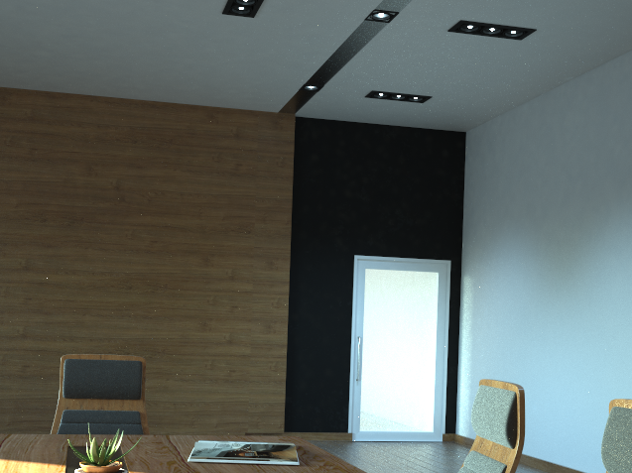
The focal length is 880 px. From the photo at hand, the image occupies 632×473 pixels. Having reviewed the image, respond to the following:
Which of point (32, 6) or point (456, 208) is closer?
point (32, 6)

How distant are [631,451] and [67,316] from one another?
786 cm

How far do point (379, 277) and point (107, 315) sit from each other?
317cm

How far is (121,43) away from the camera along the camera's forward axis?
780 centimetres

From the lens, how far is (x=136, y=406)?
13.4 feet

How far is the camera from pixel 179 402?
948 cm

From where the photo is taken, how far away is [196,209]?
974cm

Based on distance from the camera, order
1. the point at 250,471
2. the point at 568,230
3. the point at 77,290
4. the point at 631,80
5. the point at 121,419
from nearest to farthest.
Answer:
the point at 250,471, the point at 121,419, the point at 631,80, the point at 568,230, the point at 77,290

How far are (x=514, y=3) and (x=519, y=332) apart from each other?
12.1 feet

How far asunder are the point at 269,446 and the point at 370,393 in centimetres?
707

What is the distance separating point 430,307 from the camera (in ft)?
34.4

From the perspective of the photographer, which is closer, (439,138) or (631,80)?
(631,80)

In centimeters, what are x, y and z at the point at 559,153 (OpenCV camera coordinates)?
(233, -79, 865)

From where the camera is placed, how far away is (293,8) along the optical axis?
6.88 metres

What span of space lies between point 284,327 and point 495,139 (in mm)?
3151

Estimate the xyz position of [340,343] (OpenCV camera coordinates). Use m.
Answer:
(0.29, 1.24, 10.12)

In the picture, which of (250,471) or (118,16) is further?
(118,16)

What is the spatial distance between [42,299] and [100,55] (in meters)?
2.72

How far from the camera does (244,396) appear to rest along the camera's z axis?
967 centimetres

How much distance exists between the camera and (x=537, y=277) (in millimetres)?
8846

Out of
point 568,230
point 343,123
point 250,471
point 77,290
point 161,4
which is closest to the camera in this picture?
point 250,471

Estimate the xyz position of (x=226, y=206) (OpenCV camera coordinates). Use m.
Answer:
(-1.00, -0.33, 9.83)

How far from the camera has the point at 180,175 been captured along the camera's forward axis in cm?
972
